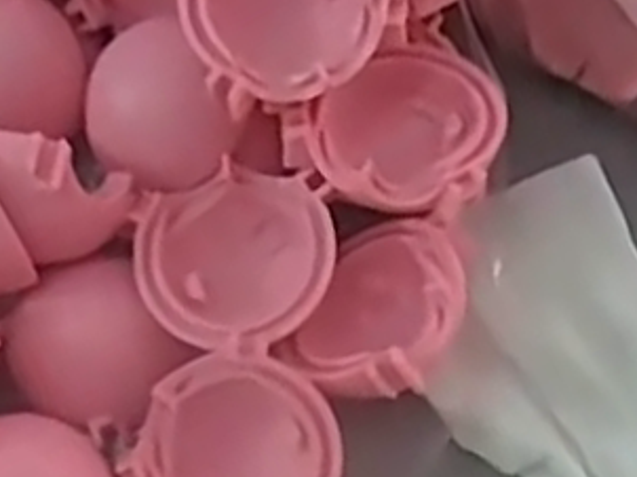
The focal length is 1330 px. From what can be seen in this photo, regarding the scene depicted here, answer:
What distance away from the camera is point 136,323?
7.72 inches

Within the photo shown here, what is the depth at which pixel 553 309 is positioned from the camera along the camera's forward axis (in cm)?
20.7

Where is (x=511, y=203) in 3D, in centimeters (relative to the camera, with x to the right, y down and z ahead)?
(3.0, -0.5, 21.2)

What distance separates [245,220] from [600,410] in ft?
0.201

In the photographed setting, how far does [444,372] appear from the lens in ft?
0.666

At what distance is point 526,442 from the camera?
0.199 meters

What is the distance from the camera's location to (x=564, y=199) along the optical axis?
212mm

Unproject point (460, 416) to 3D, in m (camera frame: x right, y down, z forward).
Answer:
(0.022, 0.027, 0.200)

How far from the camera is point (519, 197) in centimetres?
21.3

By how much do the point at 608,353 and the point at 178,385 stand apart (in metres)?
0.066

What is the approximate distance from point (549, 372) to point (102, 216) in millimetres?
72

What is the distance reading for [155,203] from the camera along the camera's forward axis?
0.201 m

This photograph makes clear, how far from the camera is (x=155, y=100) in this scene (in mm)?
208

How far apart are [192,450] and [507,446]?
4.7 cm

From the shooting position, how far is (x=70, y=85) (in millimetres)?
210

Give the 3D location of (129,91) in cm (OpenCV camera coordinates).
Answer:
(-2.9, -2.3, 20.8)
